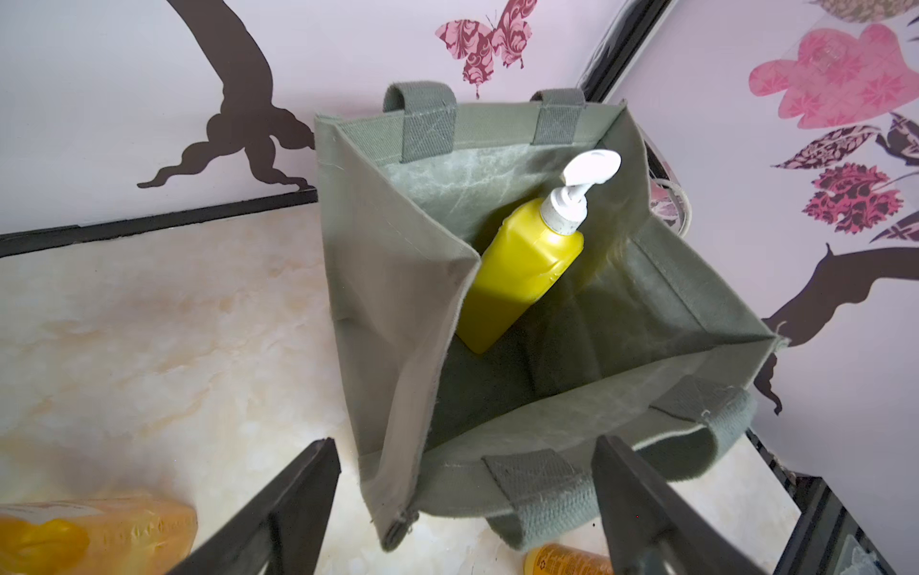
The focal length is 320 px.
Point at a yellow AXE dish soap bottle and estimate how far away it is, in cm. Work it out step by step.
Location: (537, 244)
Opposite edges: (506, 218), (565, 270)
Size in pixels = √((565 - 506)² + (270 - 218)²) = 79 px
Actual size ≈ 6.7 cm
Distance from the camera = focal length × actual size / size in pixels = 320 × 6.7 / 79 = 27.1 cm
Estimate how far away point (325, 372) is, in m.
0.371
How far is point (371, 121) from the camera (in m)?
0.172
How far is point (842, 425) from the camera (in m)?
0.500
